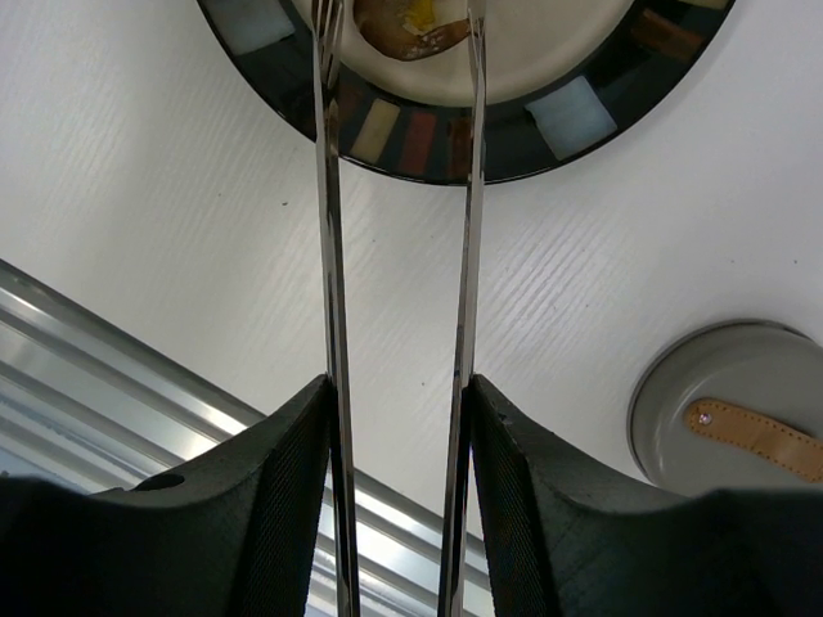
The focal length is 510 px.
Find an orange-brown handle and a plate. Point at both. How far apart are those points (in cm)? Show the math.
Orange-brown handle: pixel (759, 438), depth ≈ 24.1 cm
Plate: pixel (566, 108), depth ≈ 20.8 cm
Difference across the image ≈ 17.9 cm
Depth difference = 24.1 - 20.8 = 3.3 cm
Straight-line distance = sqrt(difference across the image^2 + depth difference^2) = sqrt(17.9^2 + 3.3^2) = 18.2 cm
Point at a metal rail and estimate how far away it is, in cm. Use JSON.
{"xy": [117, 373], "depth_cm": 27.0}
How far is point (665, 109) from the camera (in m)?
0.23
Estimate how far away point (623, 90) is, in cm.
20.3
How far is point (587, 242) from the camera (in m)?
0.24
